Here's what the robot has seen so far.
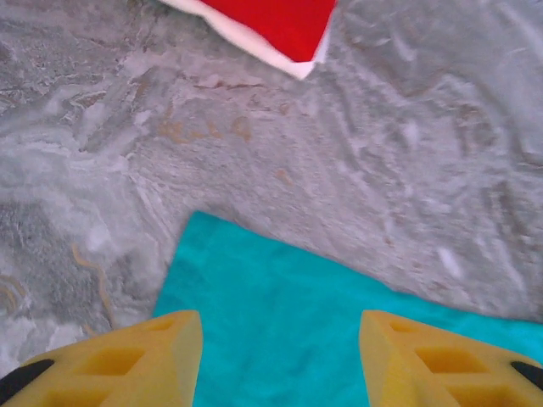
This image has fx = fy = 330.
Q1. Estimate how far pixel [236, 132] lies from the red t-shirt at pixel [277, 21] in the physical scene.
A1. 7.2 centimeters

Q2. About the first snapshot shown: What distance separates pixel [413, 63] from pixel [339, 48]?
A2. 6.9 centimeters

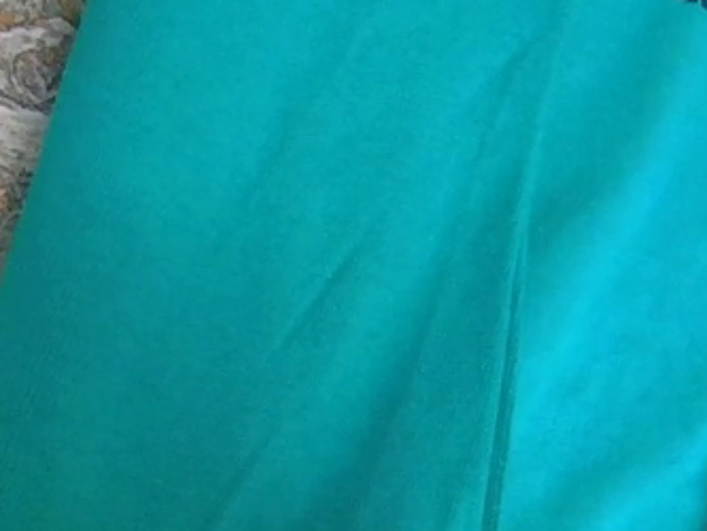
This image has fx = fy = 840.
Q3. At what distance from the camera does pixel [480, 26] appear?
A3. 13.4 centimeters

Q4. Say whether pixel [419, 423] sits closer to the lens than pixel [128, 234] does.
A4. no

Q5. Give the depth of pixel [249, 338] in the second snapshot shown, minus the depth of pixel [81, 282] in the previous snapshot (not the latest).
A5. -8.1 centimeters

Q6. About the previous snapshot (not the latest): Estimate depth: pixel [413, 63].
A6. 27.1 centimeters

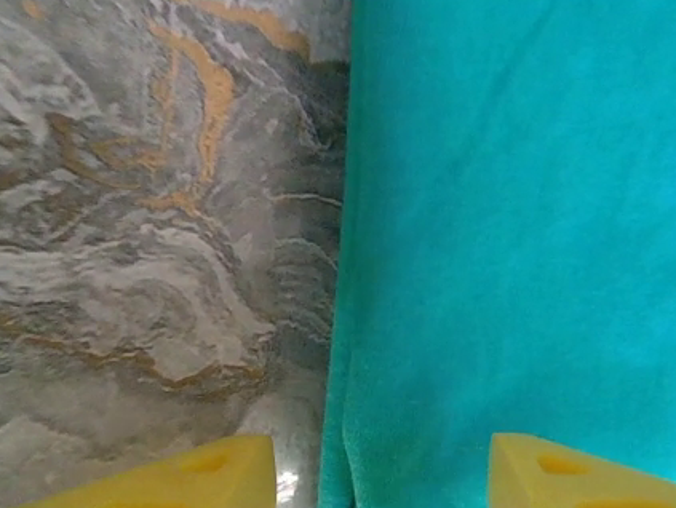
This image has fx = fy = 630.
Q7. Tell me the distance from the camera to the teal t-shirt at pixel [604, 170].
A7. 10.8 centimeters

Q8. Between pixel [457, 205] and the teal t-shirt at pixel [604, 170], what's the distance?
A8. 3.0 centimeters

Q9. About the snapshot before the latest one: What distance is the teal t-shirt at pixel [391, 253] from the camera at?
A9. 11.8 centimeters

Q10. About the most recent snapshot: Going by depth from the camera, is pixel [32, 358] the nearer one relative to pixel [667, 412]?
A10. yes

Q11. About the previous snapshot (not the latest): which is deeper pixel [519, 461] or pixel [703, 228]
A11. pixel [703, 228]

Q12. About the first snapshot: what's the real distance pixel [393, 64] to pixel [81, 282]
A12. 26.7 centimeters

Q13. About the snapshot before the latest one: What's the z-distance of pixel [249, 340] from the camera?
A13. 10.3 centimeters

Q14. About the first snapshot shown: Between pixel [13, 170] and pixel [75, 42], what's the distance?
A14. 8.0 centimeters

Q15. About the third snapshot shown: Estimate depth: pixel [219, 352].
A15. 9.8 centimeters

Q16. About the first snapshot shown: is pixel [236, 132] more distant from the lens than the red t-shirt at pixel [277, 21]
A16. yes

